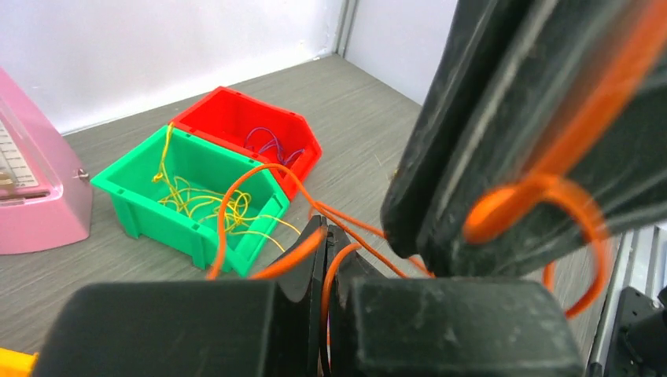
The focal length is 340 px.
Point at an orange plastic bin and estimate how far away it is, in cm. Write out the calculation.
Pixel: (256, 129)
Opposite edges: (196, 103), (320, 156)
Apparent size = sqrt((320 - 196)^2 + (156 - 103)^2) = 135 px
Real size ≈ 19.1 cm
Distance = focal length * real size / apparent size = 340 * 19.1 / 135 = 48.1 cm
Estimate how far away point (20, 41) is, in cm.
41.3
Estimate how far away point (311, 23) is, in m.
0.766
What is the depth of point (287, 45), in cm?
74.9
